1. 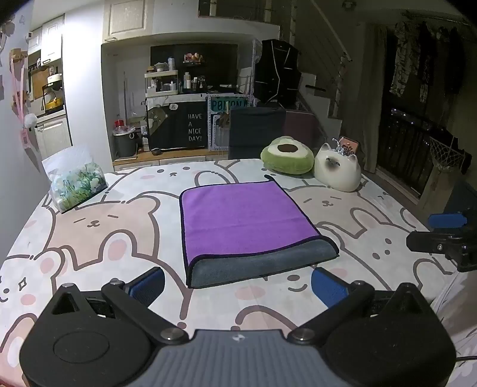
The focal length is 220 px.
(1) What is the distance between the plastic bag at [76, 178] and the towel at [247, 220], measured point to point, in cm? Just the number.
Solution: 51
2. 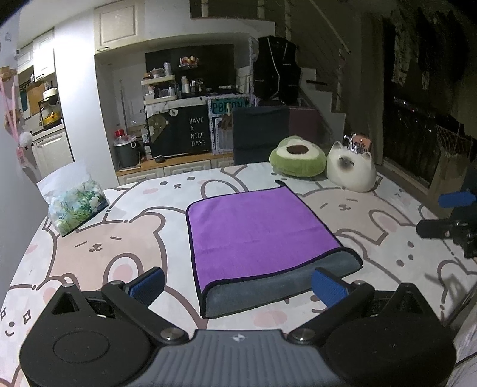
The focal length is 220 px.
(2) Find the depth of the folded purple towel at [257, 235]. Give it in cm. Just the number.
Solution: 46
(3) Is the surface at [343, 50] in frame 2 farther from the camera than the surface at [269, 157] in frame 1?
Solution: yes
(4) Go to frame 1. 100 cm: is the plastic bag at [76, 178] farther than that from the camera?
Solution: no
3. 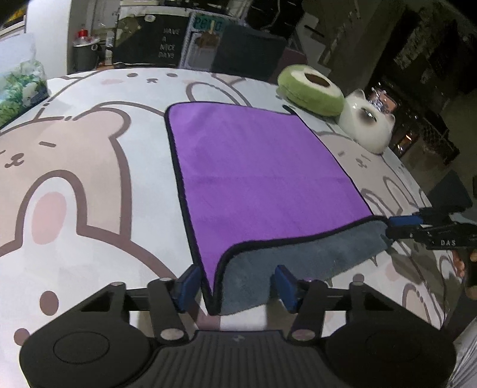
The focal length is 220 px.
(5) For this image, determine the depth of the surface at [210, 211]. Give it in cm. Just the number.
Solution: 22
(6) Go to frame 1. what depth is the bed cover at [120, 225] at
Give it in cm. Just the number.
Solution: 47
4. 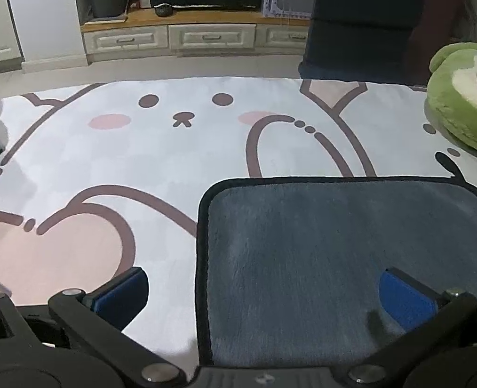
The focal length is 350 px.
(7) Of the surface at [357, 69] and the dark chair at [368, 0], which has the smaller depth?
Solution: dark chair at [368, 0]
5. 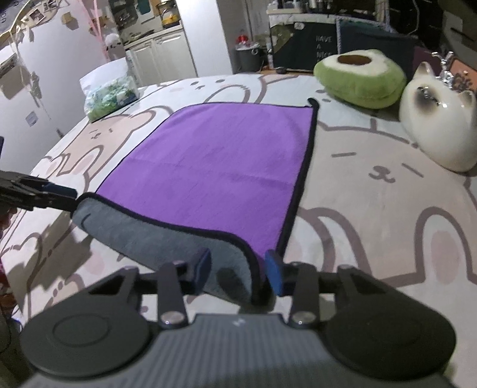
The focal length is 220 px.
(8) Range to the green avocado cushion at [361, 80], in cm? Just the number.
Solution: 28
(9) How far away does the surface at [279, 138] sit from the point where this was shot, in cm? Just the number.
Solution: 30
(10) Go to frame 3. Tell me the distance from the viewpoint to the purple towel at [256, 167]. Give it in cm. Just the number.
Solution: 29
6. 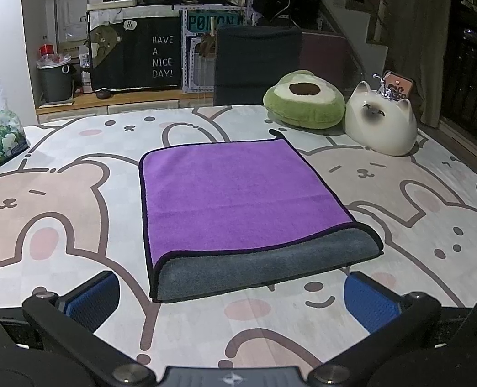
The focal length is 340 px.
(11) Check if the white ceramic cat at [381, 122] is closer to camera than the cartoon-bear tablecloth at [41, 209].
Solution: no
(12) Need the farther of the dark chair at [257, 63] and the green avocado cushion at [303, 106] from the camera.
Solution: dark chair
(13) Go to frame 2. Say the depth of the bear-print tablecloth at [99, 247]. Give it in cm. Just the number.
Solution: 44
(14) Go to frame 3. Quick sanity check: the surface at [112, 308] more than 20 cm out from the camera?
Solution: no
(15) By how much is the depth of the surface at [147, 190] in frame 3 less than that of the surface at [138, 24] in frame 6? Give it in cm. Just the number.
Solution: 173
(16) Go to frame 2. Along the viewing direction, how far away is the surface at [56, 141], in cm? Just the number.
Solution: 160
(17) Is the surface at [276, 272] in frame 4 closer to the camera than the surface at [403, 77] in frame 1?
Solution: yes
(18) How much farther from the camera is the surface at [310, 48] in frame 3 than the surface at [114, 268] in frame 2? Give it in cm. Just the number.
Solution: 129
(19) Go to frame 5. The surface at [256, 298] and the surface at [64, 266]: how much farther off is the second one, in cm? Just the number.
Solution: 7
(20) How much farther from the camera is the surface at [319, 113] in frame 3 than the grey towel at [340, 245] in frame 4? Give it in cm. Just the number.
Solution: 21
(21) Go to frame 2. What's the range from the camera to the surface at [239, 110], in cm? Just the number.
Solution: 119
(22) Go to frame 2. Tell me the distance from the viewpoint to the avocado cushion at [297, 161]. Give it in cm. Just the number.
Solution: 62
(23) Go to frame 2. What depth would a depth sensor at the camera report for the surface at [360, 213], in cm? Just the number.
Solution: 52
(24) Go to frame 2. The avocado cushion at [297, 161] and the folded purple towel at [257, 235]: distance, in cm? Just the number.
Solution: 29
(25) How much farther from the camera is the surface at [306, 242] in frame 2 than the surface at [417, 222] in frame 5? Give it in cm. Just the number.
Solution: 26
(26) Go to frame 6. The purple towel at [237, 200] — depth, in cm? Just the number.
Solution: 51
